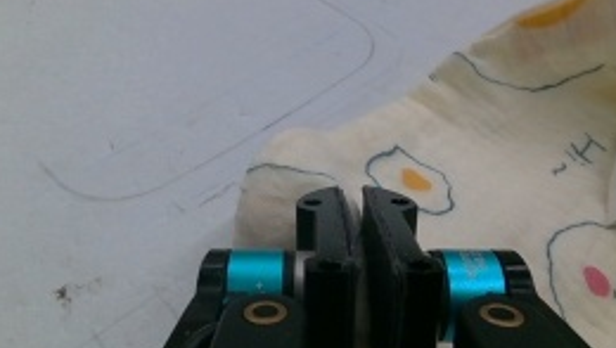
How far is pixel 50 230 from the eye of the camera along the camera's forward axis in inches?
6.20

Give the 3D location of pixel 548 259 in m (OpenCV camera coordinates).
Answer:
(0.067, 0.024, 0.142)

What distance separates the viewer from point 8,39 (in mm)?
225

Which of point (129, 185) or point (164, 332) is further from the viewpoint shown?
point (129, 185)

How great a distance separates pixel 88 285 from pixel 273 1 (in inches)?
6.36

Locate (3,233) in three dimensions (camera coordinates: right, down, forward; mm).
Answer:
(-94, 18, 157)

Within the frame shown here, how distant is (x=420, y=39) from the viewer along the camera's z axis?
231 mm

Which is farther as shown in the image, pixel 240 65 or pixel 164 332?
pixel 240 65

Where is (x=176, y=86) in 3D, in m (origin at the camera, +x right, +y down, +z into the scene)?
(-0.052, -0.034, 0.205)

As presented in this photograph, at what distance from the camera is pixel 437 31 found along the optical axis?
23.5cm

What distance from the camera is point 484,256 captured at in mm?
85

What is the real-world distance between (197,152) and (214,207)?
0.084ft

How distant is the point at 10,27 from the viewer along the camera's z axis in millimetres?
232

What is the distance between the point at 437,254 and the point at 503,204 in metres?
0.087

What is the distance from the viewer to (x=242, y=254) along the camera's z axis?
0.087m

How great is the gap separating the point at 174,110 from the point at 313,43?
6.9 centimetres

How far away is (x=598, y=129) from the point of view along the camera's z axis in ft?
0.595

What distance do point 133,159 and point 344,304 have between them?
0.122 metres

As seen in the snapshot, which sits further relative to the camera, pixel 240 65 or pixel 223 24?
pixel 223 24

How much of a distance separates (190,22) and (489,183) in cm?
14.9

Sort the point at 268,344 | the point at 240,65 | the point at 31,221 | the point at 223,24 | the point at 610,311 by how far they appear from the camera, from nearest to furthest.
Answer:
the point at 268,344
the point at 610,311
the point at 31,221
the point at 240,65
the point at 223,24

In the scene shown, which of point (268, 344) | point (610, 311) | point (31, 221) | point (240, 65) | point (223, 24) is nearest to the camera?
point (268, 344)

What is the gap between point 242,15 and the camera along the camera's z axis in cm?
24.1
